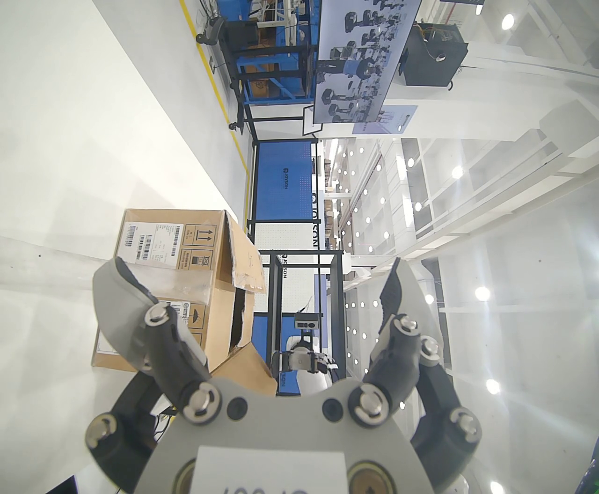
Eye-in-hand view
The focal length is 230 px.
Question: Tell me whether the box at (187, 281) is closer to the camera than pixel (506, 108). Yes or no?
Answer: Yes

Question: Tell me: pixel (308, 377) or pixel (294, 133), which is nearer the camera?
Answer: Pixel (308, 377)

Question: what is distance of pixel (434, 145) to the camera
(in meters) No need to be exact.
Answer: 4.4 meters

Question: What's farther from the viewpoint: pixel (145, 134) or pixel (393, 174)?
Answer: Pixel (393, 174)

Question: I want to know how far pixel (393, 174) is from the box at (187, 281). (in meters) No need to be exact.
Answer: 5.6 meters

